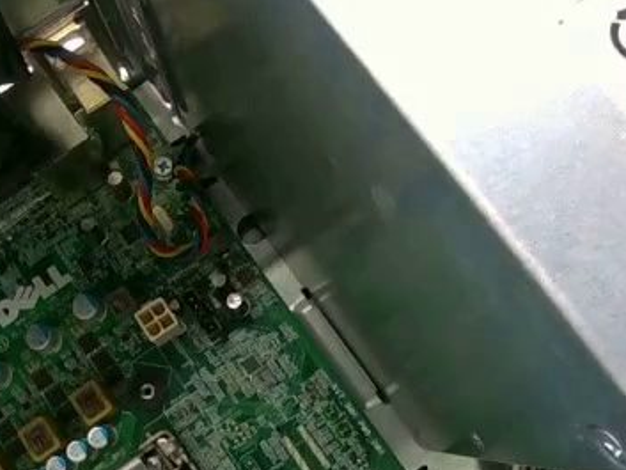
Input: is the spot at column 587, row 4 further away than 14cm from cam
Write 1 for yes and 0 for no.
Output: 0
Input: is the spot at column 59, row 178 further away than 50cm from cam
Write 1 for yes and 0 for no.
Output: 0
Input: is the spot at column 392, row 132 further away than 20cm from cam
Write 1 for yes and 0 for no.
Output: 0
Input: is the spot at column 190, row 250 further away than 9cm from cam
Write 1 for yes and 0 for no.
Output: 1
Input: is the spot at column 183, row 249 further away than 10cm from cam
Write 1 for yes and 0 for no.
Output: 1
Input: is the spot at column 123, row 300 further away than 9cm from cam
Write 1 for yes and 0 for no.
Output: 1
